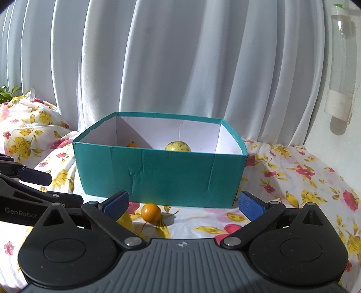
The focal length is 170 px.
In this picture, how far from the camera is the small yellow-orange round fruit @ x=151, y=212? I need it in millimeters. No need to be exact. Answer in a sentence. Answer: It's about 232mm away.
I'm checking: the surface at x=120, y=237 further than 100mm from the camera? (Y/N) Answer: N
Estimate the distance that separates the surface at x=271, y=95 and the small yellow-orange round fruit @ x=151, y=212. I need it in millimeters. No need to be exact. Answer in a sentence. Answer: That's roughly 511mm.
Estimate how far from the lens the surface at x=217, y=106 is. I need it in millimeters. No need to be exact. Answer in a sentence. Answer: That's 521mm.
